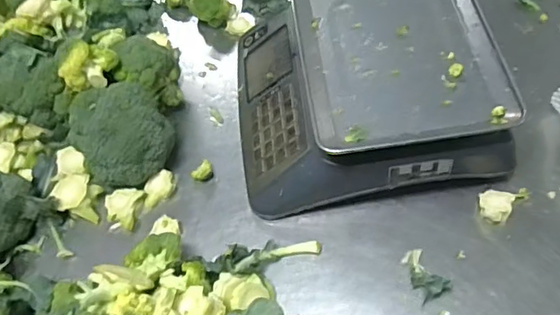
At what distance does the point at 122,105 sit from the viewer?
2.143 ft

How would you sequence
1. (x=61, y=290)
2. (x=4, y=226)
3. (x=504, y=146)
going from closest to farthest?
(x=61, y=290)
(x=504, y=146)
(x=4, y=226)

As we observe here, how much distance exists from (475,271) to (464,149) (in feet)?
0.467

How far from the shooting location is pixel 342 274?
585 mm

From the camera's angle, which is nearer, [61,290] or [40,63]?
[61,290]

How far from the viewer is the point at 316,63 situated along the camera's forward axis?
2.084ft

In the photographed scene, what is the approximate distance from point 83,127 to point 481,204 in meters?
0.492

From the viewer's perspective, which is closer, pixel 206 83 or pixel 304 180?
pixel 304 180

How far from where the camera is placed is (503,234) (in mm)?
583

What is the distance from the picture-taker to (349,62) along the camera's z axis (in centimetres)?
63.7

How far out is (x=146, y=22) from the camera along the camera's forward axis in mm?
871

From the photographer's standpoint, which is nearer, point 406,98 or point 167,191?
point 406,98

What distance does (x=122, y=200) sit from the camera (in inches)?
26.73

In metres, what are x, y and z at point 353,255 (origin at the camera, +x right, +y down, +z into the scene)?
(0.088, 0.117, 0.595)

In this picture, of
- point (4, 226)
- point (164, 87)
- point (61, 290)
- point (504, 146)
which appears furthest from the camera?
point (164, 87)

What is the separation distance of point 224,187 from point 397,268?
249mm

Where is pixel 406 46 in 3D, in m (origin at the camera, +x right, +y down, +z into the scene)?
(0.160, -0.140, 0.637)

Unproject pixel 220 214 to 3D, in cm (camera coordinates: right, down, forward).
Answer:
(-7.3, 7.2, 66.4)

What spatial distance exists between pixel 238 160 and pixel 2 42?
0.343 metres

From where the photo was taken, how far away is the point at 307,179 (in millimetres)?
599

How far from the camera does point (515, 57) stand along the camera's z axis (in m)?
0.726

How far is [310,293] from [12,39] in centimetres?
50.6

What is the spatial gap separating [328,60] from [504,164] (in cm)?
25.4
